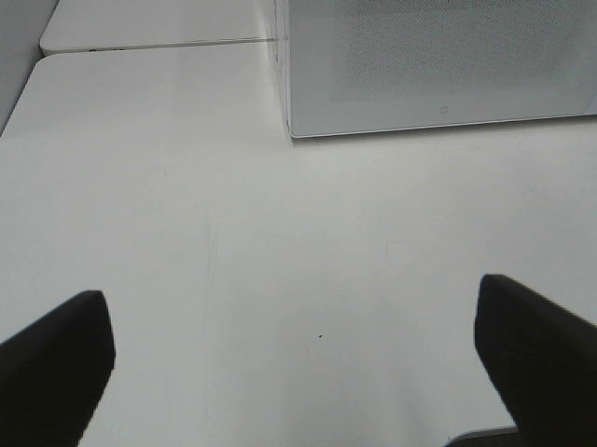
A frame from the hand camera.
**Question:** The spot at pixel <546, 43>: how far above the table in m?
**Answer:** approx. 0.116 meters

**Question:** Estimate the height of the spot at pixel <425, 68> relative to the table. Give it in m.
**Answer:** approx. 0.097 meters

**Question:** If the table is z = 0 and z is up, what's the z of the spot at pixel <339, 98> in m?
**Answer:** approx. 0.069 meters

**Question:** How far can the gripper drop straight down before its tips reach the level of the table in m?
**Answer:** approx. 0.260 meters

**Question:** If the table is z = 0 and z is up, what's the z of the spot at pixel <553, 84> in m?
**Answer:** approx. 0.062 meters

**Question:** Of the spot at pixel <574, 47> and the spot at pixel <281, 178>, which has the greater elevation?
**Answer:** the spot at pixel <574, 47>

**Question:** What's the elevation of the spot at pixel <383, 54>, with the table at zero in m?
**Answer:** approx. 0.117 meters

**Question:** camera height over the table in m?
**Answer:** approx. 0.372 meters

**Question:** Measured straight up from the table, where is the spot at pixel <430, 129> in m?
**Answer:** approx. 0.000 meters

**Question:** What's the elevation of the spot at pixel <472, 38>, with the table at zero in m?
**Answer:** approx. 0.127 meters

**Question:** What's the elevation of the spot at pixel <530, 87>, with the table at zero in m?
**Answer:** approx. 0.061 meters

